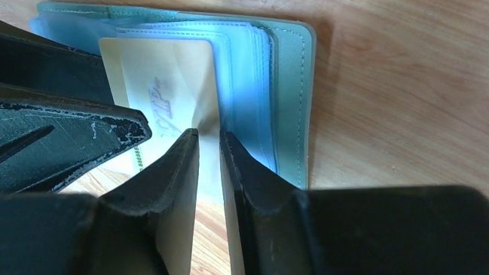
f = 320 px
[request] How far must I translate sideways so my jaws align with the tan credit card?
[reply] 18 mm to the left
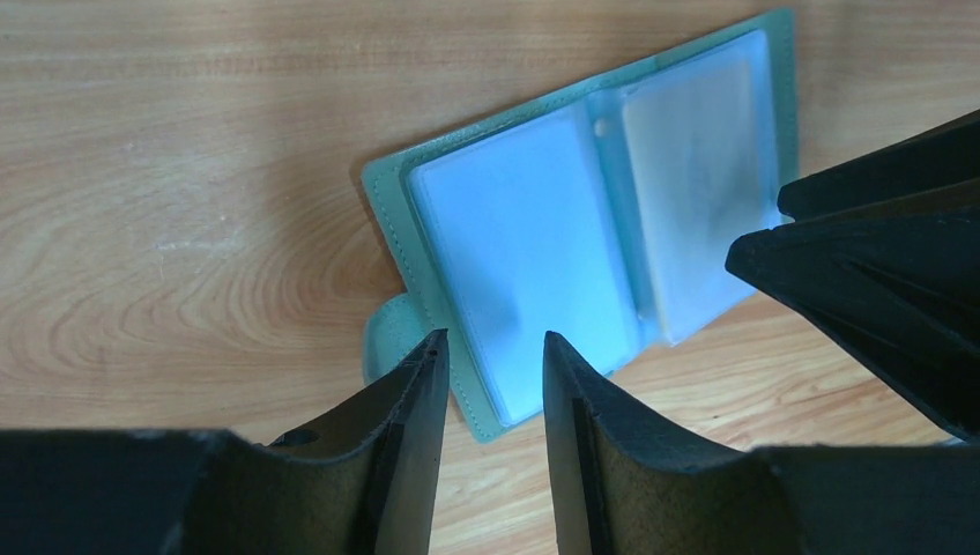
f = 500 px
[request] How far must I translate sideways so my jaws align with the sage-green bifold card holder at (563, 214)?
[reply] 22 mm to the right
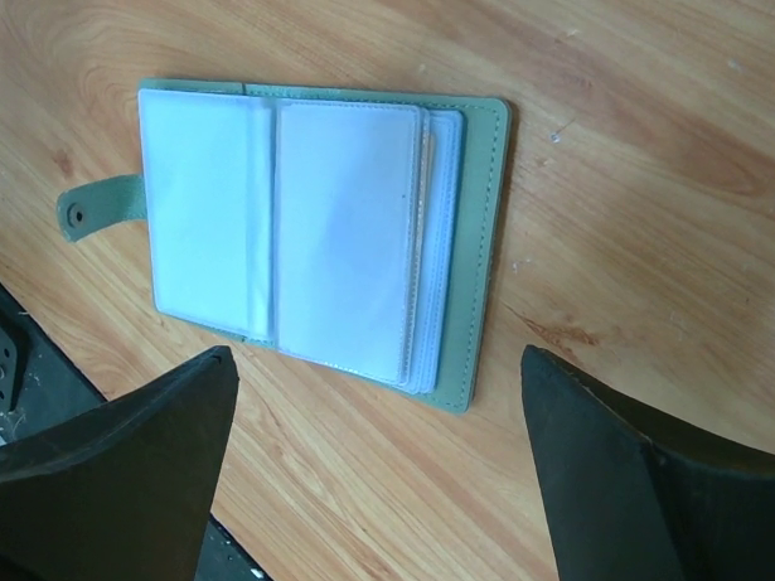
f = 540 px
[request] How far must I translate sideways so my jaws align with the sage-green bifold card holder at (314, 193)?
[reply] 16 mm to the left
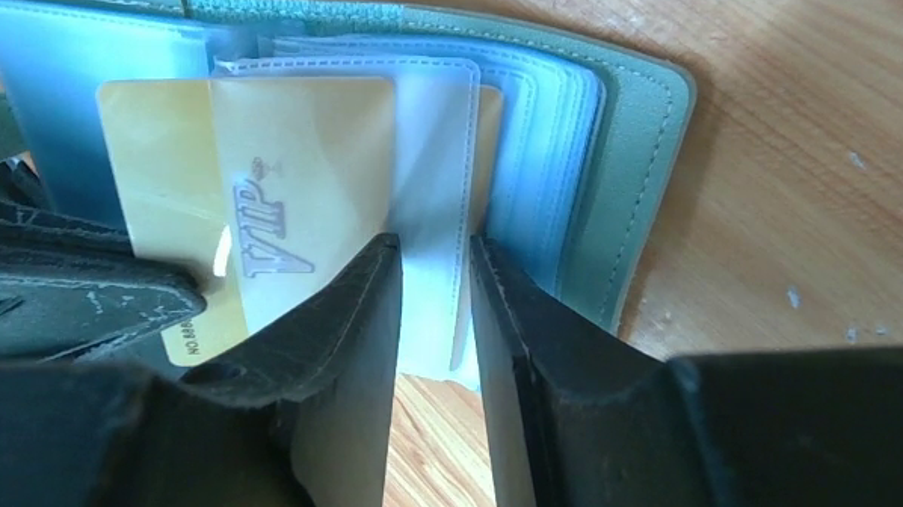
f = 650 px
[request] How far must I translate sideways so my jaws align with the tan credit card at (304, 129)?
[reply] 23 mm to the left
